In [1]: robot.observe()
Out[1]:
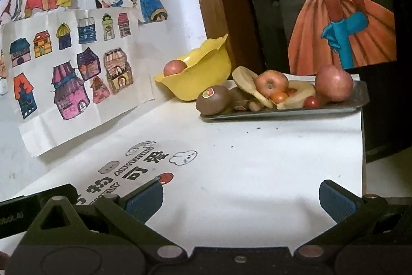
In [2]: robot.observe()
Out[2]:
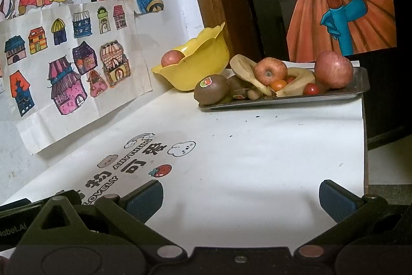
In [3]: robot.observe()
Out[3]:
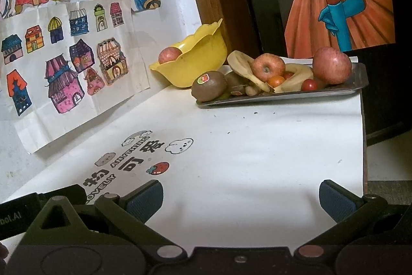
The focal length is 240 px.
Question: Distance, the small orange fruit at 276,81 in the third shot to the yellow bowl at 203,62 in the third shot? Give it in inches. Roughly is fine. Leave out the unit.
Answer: 8

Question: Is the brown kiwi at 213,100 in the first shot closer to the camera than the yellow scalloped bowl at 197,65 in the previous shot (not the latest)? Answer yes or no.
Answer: yes

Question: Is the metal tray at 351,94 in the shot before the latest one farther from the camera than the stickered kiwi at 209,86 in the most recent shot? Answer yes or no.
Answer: no

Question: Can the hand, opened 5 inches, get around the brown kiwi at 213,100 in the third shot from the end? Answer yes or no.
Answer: yes

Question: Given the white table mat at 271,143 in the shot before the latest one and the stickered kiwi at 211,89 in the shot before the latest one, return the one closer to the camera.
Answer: white table mat

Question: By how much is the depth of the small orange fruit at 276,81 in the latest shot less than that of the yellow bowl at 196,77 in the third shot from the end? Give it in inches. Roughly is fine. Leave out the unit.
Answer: 5

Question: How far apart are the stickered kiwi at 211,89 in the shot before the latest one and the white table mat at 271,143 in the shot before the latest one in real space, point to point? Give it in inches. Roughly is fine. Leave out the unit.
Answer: 7

